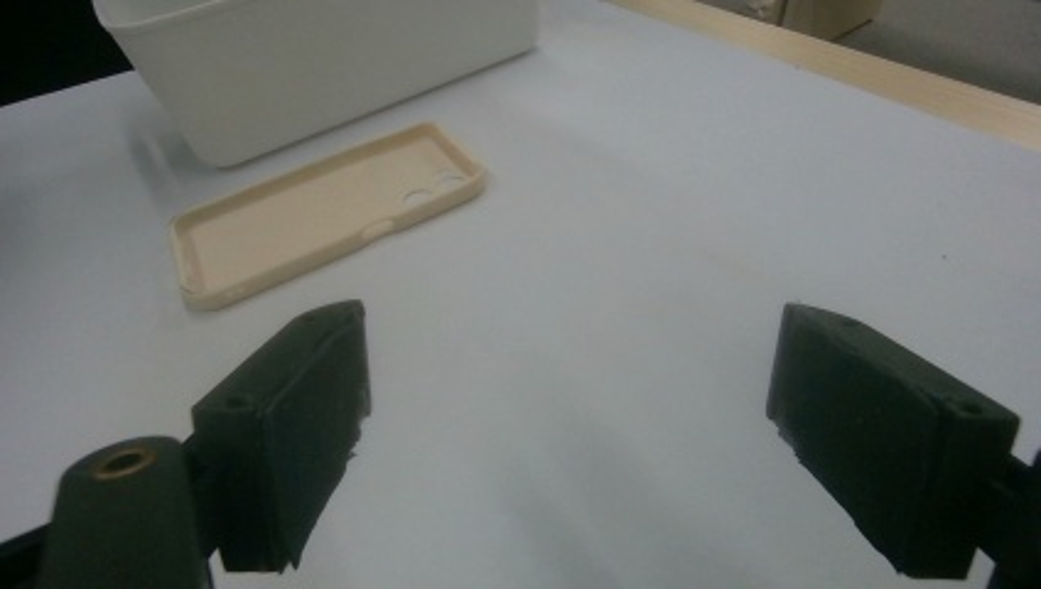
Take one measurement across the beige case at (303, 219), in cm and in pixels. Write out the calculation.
Real size ≈ 16.4 cm
Edge pixels: (180, 269), (465, 155)
Size in pixels = √((465 − 180)² + (269 − 155)²) = 307 px
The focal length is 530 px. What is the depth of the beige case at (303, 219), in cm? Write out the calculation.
Depth = focal length × real size / size in pixels = 530 × 16.4 / 307 = 28.3 cm
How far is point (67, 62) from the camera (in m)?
0.476
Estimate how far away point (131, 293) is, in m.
0.270
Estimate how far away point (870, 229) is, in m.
0.256
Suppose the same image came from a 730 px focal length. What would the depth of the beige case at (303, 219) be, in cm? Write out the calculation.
Depth = focal length × real size / size in pixels = 730 × 16.4 / 307 = 39.0 cm
